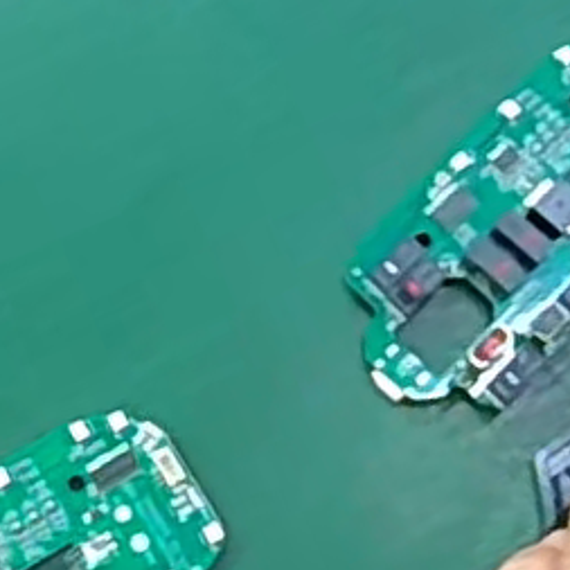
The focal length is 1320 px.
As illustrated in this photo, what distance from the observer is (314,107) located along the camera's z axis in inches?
12.42

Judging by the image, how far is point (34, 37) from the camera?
312 millimetres

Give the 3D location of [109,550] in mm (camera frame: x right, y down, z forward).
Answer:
(-36, 55, 271)

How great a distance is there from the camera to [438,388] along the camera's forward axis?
284 mm

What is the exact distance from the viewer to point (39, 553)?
0.886 feet

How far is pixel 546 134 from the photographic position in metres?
0.30

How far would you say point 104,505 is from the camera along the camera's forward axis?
27.4 cm

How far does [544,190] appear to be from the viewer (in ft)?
0.97

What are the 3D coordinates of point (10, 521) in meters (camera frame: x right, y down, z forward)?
(-0.057, 0.049, 0.272)

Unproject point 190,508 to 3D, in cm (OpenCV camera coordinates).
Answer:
(-2.0, 4.6, 27.4)

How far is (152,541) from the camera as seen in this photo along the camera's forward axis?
272 mm

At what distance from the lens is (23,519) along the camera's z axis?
27.2cm
